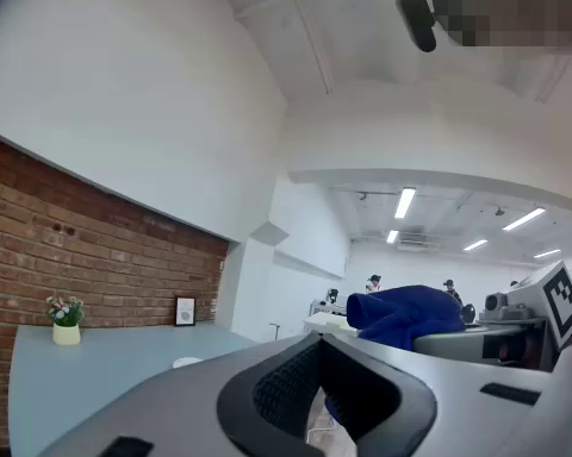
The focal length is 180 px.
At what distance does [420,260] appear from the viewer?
3.841m

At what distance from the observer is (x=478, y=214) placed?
227.8 centimetres

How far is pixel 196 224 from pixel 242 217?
0.373 m

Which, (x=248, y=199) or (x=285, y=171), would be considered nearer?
(x=248, y=199)

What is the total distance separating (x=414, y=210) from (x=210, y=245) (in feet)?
11.329

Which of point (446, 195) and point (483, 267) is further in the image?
point (483, 267)

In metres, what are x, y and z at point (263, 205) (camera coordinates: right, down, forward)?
(-0.182, -0.191, 1.493)

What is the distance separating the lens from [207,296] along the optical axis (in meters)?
1.225

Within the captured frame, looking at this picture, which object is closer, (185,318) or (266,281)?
(185,318)

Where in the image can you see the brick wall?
(69, 249)

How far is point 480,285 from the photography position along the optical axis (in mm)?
2833

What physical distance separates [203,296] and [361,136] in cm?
180.1

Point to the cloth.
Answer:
[408,311]

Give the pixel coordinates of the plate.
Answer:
(187, 362)

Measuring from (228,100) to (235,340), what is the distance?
1571 mm

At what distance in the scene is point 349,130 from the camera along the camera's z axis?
1.471 m

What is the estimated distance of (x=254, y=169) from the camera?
136.4cm

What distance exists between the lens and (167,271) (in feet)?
3.182

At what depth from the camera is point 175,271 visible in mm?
1016

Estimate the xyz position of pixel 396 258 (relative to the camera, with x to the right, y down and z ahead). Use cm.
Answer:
(288.8, 77.7, 411.8)
